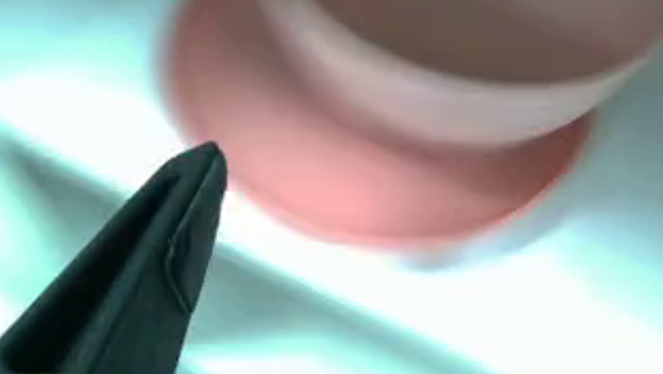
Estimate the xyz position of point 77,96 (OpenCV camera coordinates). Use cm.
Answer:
(-8.6, -3.1, 25.7)

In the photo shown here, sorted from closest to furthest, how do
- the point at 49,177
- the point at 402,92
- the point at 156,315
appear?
the point at 156,315, the point at 402,92, the point at 49,177

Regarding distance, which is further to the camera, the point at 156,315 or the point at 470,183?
the point at 470,183

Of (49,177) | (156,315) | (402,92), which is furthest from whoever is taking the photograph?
(49,177)

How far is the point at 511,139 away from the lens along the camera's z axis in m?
0.20

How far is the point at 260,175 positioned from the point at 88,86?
7.7 cm

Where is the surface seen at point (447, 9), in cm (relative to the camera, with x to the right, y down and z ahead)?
(4.2, -6.3, 24.4)

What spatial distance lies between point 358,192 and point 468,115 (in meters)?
0.05

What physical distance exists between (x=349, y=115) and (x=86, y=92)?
0.321 feet

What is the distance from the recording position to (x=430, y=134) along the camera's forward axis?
0.685ft

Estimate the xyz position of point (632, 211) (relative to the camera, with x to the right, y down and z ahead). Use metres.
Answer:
(0.102, 0.009, 0.221)

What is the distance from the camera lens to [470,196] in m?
0.21

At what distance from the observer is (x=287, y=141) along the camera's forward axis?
0.23 m

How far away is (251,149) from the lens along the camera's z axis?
0.23 m

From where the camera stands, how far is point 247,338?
0.23m

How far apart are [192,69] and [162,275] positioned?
155 millimetres

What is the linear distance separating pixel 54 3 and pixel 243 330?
145mm

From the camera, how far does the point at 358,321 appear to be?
0.22 m

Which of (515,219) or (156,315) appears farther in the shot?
(515,219)

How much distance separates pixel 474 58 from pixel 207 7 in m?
0.10

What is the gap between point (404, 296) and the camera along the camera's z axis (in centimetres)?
21.5

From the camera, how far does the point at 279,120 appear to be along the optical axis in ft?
0.76
